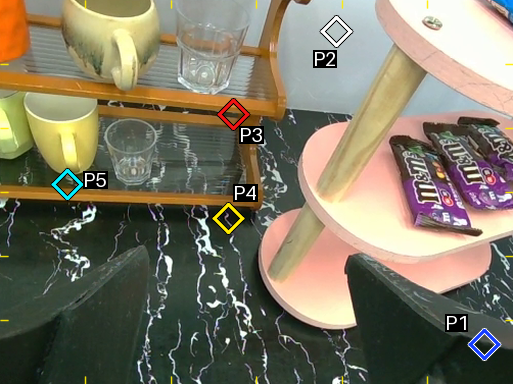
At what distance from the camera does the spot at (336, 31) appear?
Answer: 26.1 inches
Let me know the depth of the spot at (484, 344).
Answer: 2.7 inches
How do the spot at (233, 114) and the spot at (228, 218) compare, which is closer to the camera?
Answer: The spot at (228, 218)
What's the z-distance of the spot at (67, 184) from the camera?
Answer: 21.1 inches
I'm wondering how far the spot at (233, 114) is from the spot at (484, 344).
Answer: 26.5 inches
